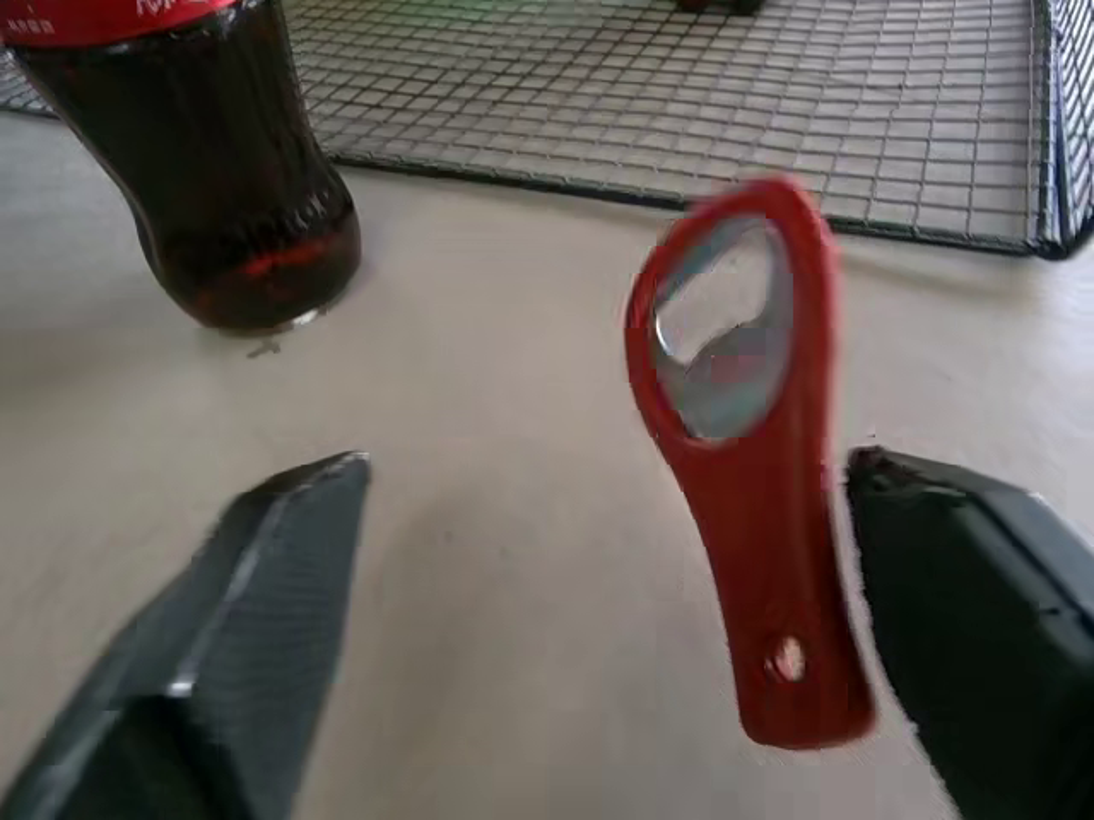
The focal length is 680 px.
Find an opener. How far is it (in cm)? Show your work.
Pixel: (747, 470)
Endpoints: (721, 195), (767, 743)
Span in the image = sqrt((767 - 721)**2 + (743 - 195)**2) = 550 px
Actual span ~ 7.3 cm
Depth = focal length * actual span / span in the image = 680 * 7.3 / 550 = 9.0 cm
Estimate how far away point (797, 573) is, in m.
0.081
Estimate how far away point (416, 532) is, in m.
0.133
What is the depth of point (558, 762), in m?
0.102
